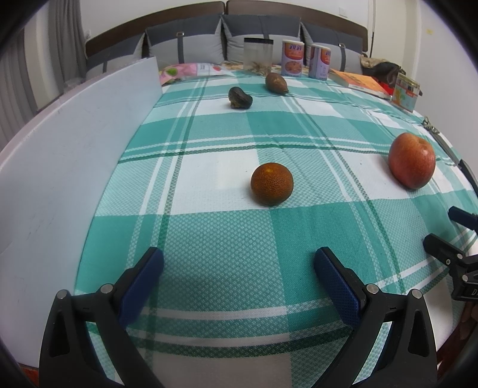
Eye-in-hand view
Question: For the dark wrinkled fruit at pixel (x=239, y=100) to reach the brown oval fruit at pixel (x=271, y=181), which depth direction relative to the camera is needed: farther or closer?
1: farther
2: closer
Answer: 2

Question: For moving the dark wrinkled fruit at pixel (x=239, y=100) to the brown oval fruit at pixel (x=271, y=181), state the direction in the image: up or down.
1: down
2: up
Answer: 1

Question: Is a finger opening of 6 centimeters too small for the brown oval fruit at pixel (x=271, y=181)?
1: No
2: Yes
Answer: 1

